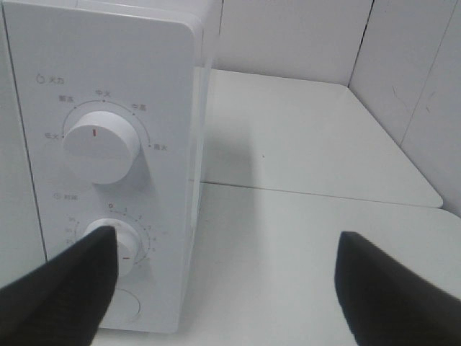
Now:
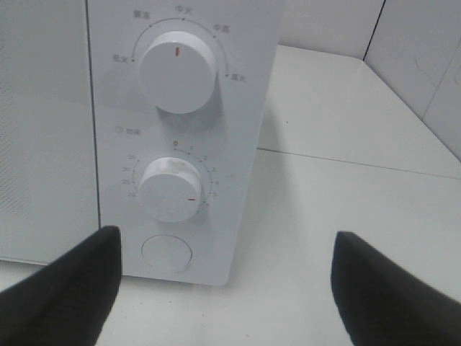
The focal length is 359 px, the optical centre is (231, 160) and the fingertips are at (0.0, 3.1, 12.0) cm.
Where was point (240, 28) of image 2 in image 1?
[155, 106]
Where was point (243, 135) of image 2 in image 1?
[173, 195]
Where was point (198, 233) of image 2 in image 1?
[143, 285]
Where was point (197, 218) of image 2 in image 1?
[140, 272]
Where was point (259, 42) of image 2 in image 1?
[175, 116]
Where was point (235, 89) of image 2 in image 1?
[158, 157]
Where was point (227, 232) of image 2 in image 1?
[171, 283]
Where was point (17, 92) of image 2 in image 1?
out of view
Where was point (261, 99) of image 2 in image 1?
[184, 165]
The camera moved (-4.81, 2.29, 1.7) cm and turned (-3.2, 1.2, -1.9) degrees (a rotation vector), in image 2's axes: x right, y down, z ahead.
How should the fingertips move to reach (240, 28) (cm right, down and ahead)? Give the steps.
In image 1: (155, 106)
Lens distortion: small
With the camera's turn undone = (155, 106) rotated by (3.2, -1.2, 1.9) degrees = (148, 82)
Shift in x = 148 - 240 = -92 px
Pixels from centre = 148 - 231 = -83 px
Depth = (focal length * move right - pixels from centre * move ahead) / shift = (359 * (-4.81) - (-83) * 1.7) / (-92) = (-1726.79 - (-141.1)) / (-92) = -1585.69 / (-92) = 17.2 cm
Right of the camera = (x - centre x) * depth / focal length = (240 - 231) * 17.2 / 359 = 0.4 cm
Down from the camera = (y - centre y) * depth / focal length = (28 - 160) * 17.2 / 359 = -6.3 cm
From the fingertips = (right, down, depth) - fingertips = (0.4, -6.3, 17.2) - (0.0, 3.1, 12.0) = (0.4, -9.4, 5.2) cm
Between the fingers? no
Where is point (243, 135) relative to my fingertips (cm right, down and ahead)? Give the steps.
In image 1: (173, 195)
Lens distortion: small
With the camera's turn undone = (173, 195) rotated by (3.2, -1.2, 1.9) degrees = (165, 173)
Shift in x = 165 - 243 = -78 px
Pixels from centre = 165 - 231 = -66 px
Depth = (focal length * move right - pixels from centre * move ahead) / shift = (359 * (-4.81) - (-66) * 1.7) / (-78) = (-1726.79 - (-112.2)) / (-78) = -1614.59 / (-78) = 20.7 cm
Right of the camera = (x - centre x) * depth / focal length = (243 - 231) * 20.7 / 359 = 0.7 cm
Down from the camera = (y - centre y) * depth / focal length = (135 - 160) * 20.7 / 359 = -1.4 cm
From the fingertips = (right, down, depth) - fingertips = (0.7, -1.4, 20.7) - (0.0, 3.1, 12.0) = (0.7, -4.5, 8.7) cm
Between the fingers? no
